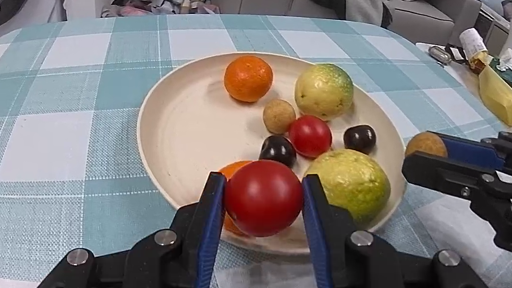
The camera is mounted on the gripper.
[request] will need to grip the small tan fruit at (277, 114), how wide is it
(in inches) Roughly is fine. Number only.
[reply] 1
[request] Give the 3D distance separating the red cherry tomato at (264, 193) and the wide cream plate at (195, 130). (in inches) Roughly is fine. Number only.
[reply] 5
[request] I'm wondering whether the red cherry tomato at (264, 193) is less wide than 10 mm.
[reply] no
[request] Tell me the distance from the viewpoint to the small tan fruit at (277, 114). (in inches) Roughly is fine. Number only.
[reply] 8
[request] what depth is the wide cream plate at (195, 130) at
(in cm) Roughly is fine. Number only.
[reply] 22
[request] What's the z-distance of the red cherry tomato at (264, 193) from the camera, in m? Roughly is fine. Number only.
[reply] 0.10
